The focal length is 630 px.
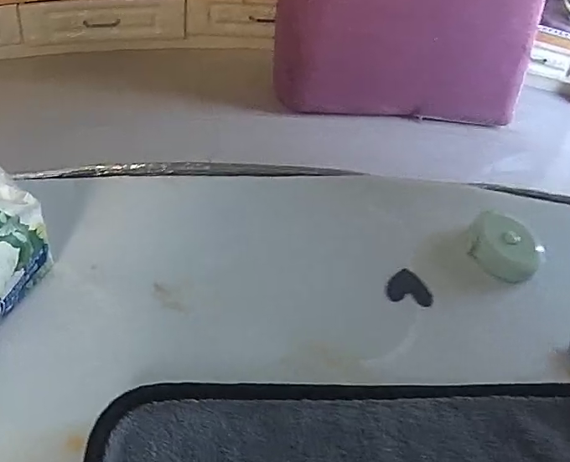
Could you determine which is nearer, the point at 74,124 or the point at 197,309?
the point at 197,309

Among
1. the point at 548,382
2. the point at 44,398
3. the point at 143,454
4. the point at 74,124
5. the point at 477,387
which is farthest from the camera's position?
the point at 74,124

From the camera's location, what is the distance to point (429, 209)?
396mm

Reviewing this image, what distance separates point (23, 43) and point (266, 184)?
1.625 metres

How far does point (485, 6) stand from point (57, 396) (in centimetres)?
166.3

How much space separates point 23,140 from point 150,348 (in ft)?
4.547

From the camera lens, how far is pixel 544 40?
2005mm

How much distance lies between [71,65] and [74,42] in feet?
0.245

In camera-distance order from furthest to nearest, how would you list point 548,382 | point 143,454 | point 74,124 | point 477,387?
point 74,124, point 548,382, point 477,387, point 143,454

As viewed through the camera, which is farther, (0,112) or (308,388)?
(0,112)

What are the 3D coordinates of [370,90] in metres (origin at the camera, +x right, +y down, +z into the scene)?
(0.246, -0.398, 1.713)

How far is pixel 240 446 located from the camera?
9.87 inches

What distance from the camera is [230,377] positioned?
28.6 cm

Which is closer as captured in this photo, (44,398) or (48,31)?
(44,398)

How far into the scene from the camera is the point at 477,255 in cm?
37.0

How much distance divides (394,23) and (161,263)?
1.433 meters

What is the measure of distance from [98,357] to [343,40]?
1451 mm

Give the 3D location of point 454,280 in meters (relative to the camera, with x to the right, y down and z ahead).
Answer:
(0.099, 0.024, 0.356)

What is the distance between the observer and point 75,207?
1.136 feet

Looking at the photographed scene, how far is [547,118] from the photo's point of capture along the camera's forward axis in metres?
2.051

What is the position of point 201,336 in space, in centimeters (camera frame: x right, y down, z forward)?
(-4.0, 5.1, 29.9)

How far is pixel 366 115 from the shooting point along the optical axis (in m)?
1.779

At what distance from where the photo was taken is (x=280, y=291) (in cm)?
32.7
